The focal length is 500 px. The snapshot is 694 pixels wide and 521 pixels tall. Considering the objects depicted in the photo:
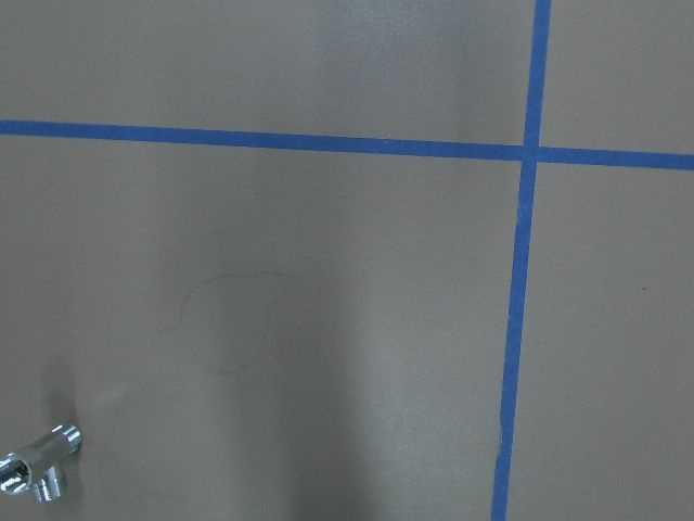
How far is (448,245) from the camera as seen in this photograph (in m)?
0.338

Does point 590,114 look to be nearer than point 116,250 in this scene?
Yes

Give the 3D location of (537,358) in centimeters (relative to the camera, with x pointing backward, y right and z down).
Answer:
(-33.9, 12.9, 6.8)

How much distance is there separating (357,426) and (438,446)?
58 millimetres

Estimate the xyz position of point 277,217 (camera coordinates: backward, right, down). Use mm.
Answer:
(-343, -48, -28)

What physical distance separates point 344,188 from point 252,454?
19.8cm

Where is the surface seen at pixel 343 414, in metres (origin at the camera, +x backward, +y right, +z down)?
(-0.349, -0.003, 0.108)

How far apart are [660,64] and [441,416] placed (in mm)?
273

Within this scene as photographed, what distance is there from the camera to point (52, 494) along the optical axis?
0.328 m

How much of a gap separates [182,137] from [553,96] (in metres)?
0.250

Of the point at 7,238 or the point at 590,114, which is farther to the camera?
the point at 7,238

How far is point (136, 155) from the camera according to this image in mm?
346

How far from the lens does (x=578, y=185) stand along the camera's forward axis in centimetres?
33.0

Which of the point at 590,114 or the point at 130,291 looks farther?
the point at 130,291

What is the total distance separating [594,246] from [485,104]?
0.119m

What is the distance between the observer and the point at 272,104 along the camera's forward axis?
339 millimetres

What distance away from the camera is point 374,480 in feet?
1.150

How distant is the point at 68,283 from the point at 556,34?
0.373 m

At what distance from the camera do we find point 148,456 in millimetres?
359

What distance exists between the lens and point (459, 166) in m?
0.334

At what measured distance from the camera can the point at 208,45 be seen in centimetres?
33.9
